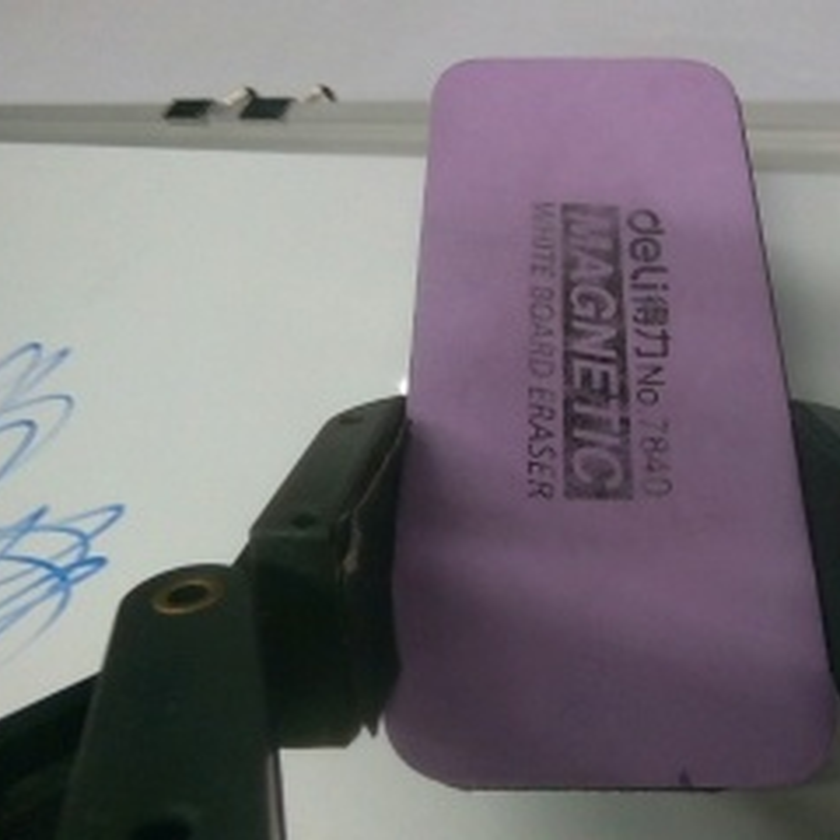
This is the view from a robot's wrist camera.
Prompt: A crop window starts centred on the image; to move it farther from the purple eraser, should it slide right or left?
a) right
b) left
Response: b

Prompt: If the image were mistakenly rotated a full 360 degrees, which side of centre would the whiteboard seen at [92, 320] land on, left or right?
a) right
b) left
Response: b

